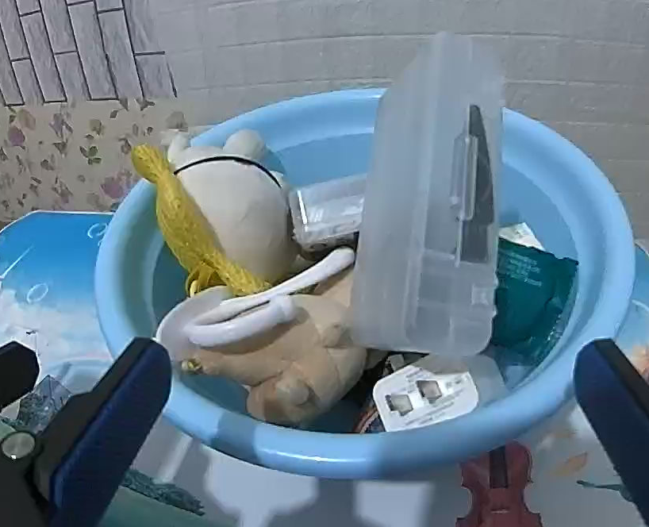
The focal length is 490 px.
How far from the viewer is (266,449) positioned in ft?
0.46

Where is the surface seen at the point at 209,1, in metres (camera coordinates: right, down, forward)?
(-0.199, -0.420, 0.700)

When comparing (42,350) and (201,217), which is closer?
(201,217)

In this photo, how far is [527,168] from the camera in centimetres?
25.0

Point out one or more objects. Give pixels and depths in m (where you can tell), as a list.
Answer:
- clear box (430, 196)
- blue basin (585, 299): 0.177 m

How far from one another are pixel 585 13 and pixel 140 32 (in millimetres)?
757

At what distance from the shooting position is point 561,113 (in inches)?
28.10

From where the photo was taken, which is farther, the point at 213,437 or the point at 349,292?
the point at 349,292

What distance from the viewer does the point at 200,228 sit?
20.8 cm

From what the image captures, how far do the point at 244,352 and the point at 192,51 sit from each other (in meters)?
0.75

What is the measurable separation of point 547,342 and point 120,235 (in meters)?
0.21

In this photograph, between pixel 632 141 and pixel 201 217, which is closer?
pixel 201 217

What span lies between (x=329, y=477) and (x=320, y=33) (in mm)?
713

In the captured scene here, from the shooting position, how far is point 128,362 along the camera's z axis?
0.09 meters

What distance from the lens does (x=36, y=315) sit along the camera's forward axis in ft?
1.08

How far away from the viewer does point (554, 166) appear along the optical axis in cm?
23.0

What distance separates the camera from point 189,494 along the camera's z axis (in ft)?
0.73

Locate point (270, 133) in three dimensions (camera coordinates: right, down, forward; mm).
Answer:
(-36, -84, 309)
